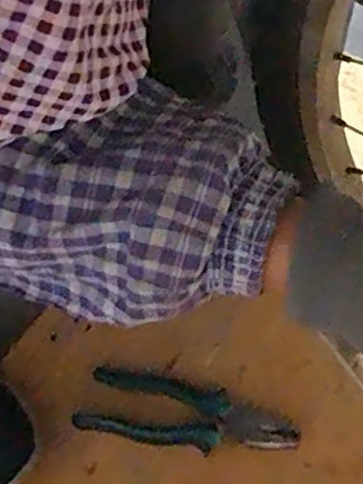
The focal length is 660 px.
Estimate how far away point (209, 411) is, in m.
0.587
